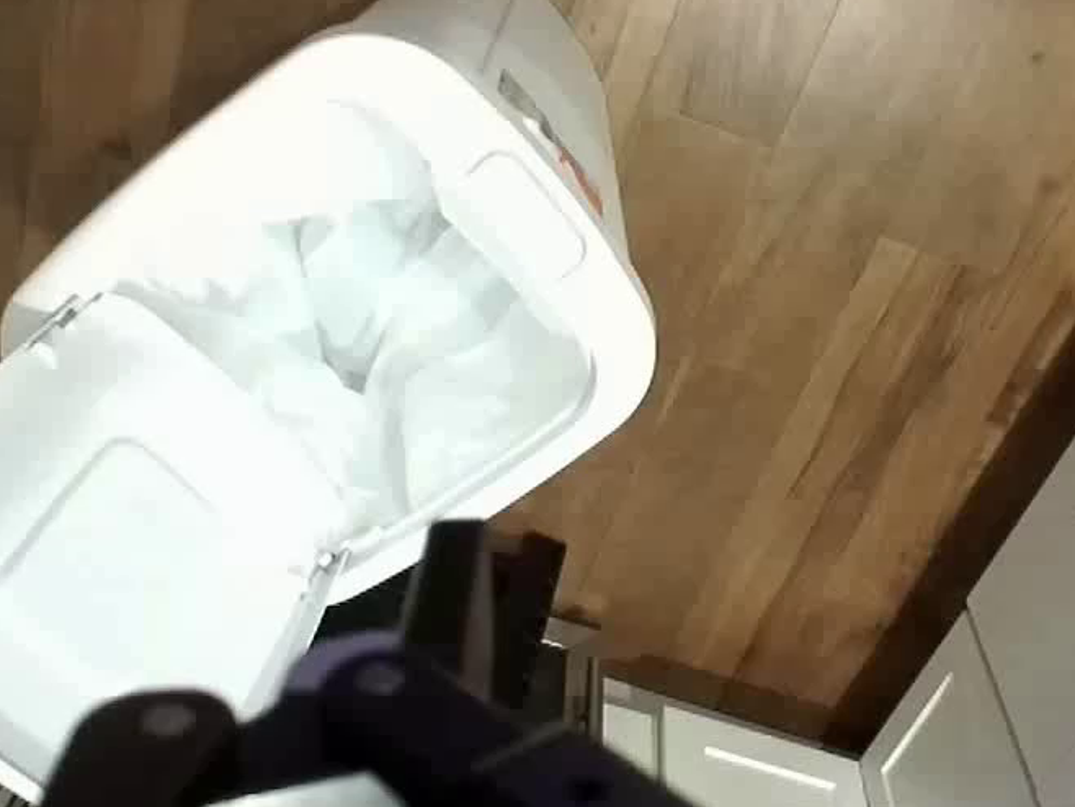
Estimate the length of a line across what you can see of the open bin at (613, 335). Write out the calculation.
Actual span ≈ 32.5 cm
Edge pixels: (101, 207), (387, 578)
Span in pixels = √((387 − 101)² + (578 − 207)²) = 468 px
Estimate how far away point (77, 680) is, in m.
0.70
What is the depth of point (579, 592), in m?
1.60
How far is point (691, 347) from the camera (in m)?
1.39
